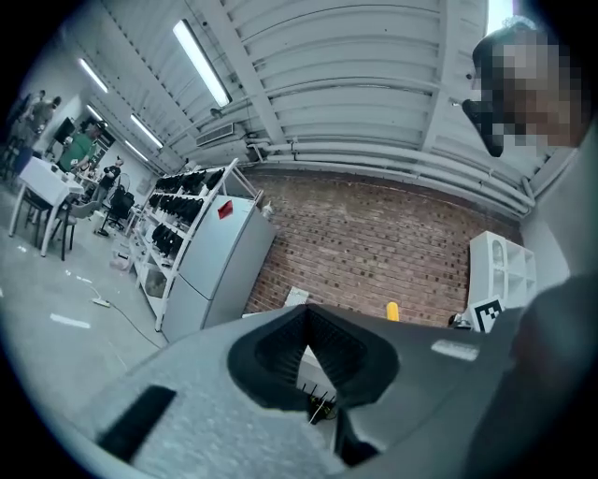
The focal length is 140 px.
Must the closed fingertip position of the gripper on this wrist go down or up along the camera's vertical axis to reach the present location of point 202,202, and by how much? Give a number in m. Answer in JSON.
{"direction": "up", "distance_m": 0.403}

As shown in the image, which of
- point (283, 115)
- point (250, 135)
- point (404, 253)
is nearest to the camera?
point (404, 253)

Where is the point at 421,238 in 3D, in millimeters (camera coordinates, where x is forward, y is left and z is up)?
(1199, -1224, -15)

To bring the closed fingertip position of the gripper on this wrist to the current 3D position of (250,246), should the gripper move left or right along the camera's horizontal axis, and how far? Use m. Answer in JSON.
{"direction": "left", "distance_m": 0.482}

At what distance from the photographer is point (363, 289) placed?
47.25 inches

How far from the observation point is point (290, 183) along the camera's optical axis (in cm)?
197.3

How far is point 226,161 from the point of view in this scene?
2.478m

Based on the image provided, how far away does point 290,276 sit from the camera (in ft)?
4.737

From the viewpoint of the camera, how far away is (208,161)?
2.659m

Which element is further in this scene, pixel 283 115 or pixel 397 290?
pixel 283 115

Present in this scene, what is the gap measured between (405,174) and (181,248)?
2.510 meters

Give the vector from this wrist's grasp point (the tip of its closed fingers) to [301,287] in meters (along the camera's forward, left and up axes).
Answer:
(1.256, 0.021, -0.458)

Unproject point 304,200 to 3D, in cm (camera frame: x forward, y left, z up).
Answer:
(178.0, -1.9, 46.4)

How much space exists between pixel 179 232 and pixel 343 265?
1.735 meters

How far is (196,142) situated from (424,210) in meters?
4.058

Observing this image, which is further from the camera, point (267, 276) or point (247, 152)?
point (247, 152)

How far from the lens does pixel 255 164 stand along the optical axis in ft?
7.481

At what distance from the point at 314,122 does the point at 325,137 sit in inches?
10.37

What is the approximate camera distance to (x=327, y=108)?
136.3 cm

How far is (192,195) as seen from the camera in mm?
1505

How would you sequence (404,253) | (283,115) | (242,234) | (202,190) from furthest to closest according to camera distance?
(283,115)
(202,190)
(404,253)
(242,234)

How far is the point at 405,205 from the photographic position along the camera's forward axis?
4.527 ft

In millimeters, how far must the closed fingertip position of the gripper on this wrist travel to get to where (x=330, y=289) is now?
1284

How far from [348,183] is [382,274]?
116.1cm

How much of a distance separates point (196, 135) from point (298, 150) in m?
2.565

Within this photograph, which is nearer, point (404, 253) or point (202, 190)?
point (404, 253)

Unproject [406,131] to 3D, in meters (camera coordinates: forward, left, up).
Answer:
(1.206, -1.230, 1.244)
